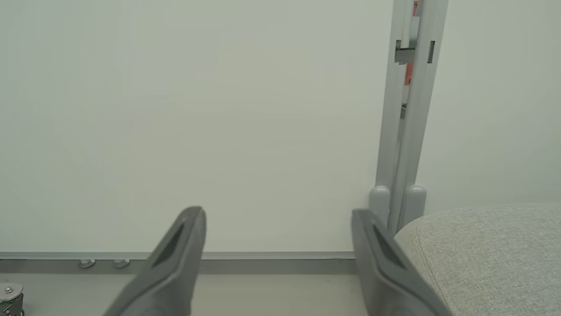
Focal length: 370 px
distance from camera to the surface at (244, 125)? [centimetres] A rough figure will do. 64
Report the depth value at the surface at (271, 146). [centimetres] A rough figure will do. 66
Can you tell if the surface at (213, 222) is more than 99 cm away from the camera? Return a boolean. false
